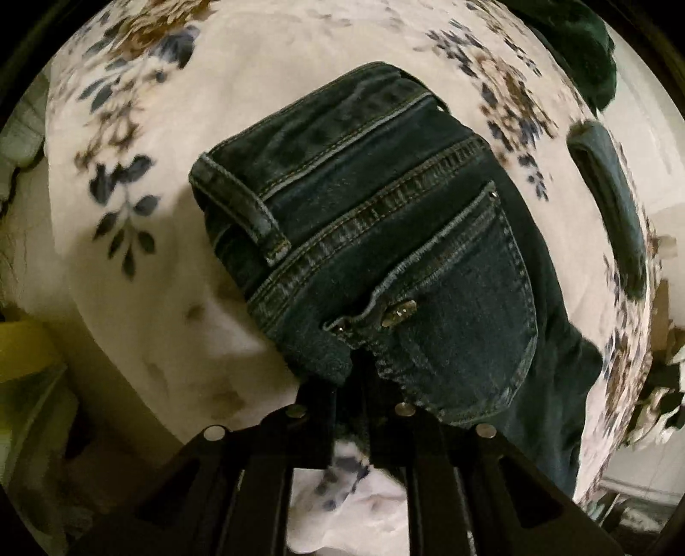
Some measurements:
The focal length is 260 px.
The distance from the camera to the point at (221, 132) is 15.7 centimeters.
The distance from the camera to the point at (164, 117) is 14.6 centimeters.
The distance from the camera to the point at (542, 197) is 22.5 centimeters.
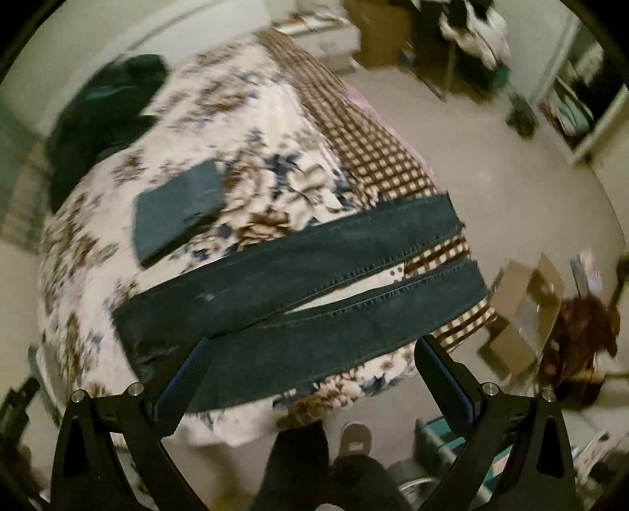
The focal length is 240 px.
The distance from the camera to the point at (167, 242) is 61.5 centimeters.
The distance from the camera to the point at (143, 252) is 61.6 centimeters.
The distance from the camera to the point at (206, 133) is 73.0 centimeters.
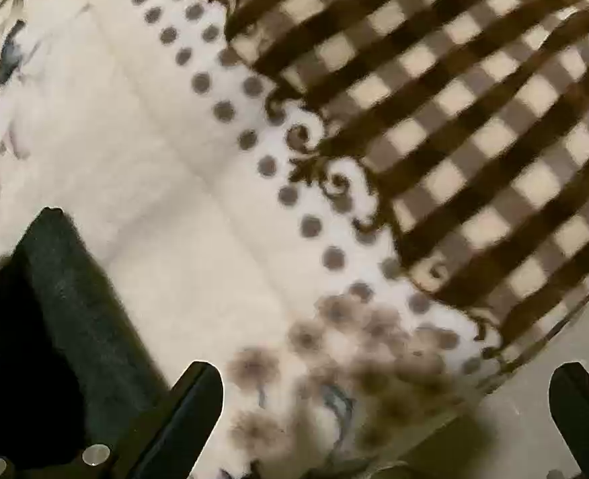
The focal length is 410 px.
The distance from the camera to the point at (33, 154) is 24.5 centimeters.
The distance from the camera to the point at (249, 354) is 21.1 centimeters.
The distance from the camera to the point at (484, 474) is 60.4 centimeters.
